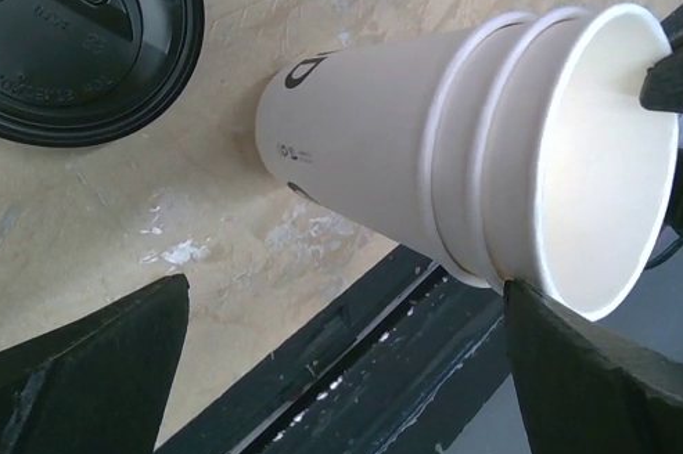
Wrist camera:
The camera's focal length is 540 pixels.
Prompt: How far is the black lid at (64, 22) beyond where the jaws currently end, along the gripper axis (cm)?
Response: 8.7 centimeters

